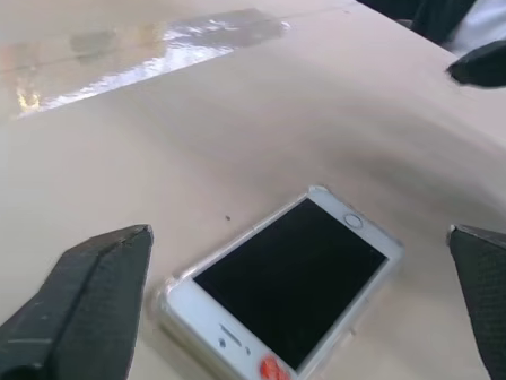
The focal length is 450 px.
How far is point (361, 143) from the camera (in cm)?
28.9
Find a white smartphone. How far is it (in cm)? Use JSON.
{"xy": [267, 305], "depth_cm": 16.1}
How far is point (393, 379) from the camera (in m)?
0.162
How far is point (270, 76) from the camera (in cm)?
31.6
